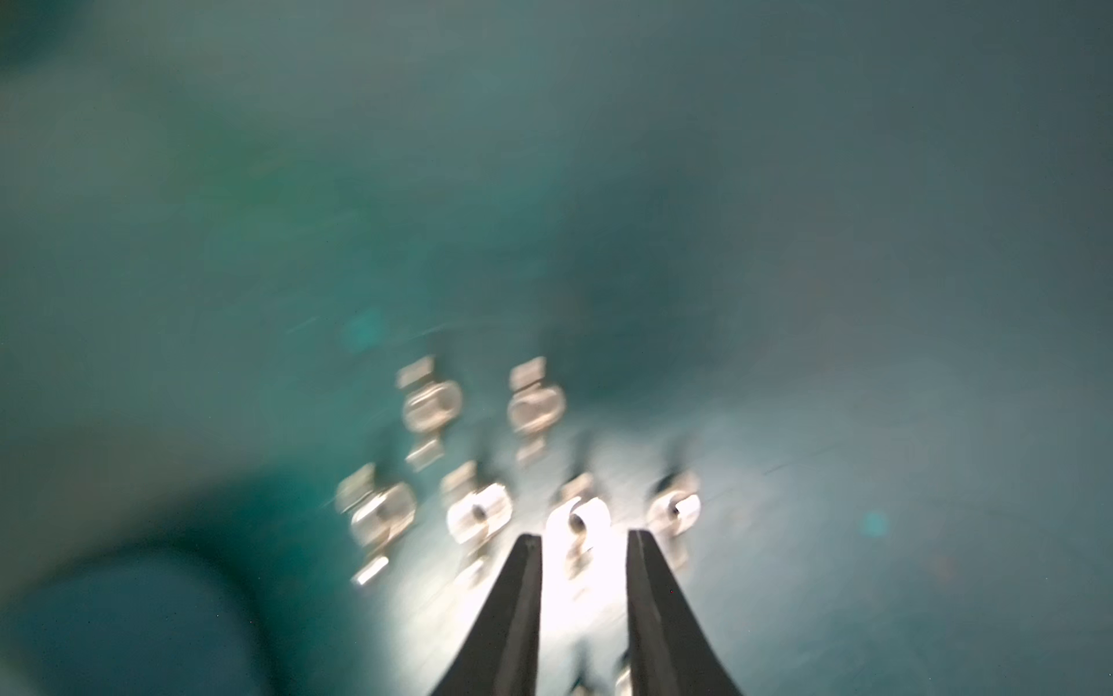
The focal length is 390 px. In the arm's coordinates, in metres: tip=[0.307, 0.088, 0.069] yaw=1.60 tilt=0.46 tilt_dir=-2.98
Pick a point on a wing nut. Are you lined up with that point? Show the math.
Wing nut: pixel (588, 513)
Where the gripper would land: (569, 480)
Error right in the picture ≈ 0.008 m
Error up in the picture ≈ -0.012 m
Picture right, in the arm's axes = (cos(yaw), sin(yaw)) = (cos(1.60), sin(1.60)) = (-0.029, 1.000)
Picture up, in the arm's axes = (-sin(yaw), cos(yaw)) = (-1.000, -0.029)
Move = error right × picture right + error up × picture up = 0.008 × (-0.029, 1.000) + (-0.012) × (-1.000, -0.029) = (0.012, 0.008) m
Target = tip + move = (0.307, 0.088) + (0.012, 0.008) = (0.319, 0.096) m
Distance to move = √(0.012² + 0.008²) = 0.014 m
Lined up (within 0.02 m)? 0.014 < 0.02, so yes
